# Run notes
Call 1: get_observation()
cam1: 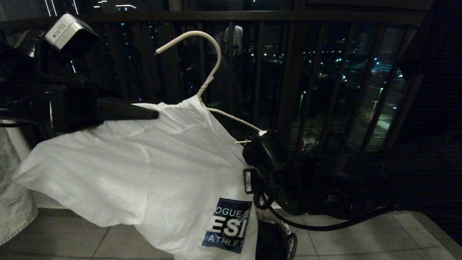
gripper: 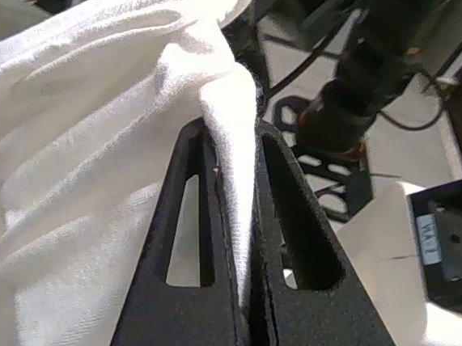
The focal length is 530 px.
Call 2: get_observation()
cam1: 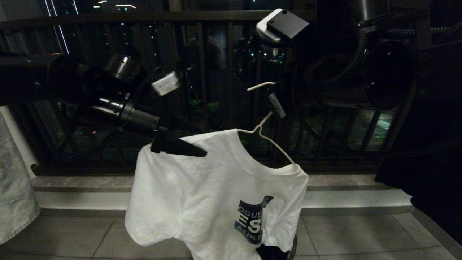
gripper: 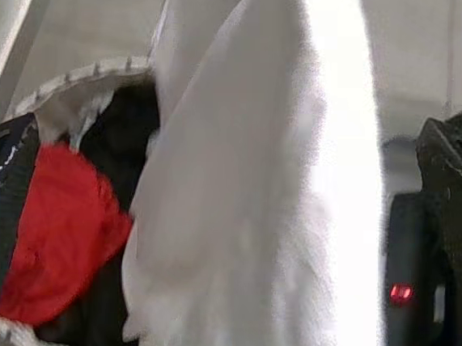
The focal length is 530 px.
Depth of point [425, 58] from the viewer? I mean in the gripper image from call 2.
I'd say 110cm.
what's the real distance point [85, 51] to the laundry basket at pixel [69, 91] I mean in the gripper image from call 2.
Straight line: 42cm.
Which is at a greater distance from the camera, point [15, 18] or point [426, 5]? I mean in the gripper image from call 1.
I think point [15, 18].
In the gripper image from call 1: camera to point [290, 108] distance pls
Point [290, 108] sits about 80cm away.
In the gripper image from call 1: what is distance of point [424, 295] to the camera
About 37cm.
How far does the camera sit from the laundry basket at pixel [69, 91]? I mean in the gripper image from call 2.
The laundry basket at pixel [69, 91] sits about 65cm away.
